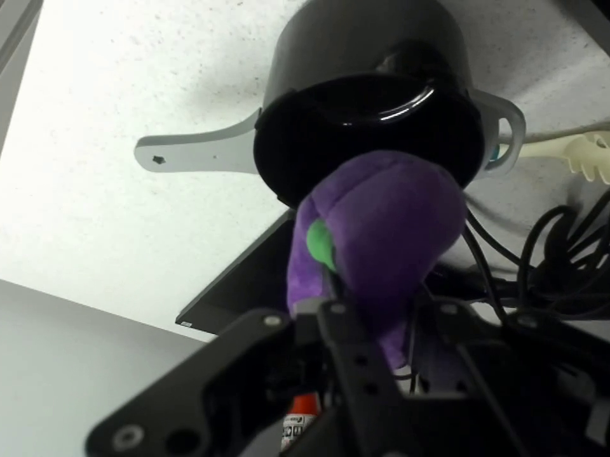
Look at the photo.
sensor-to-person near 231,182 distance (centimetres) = Not found
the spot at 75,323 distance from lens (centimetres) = 72.6
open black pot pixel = 365,51
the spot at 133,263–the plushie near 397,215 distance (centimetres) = 47.4
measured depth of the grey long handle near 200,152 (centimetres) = 25.3
